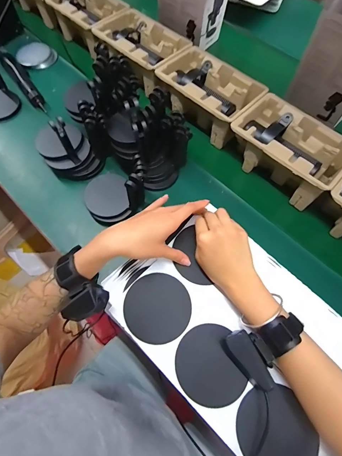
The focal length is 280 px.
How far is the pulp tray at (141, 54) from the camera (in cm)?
73.1
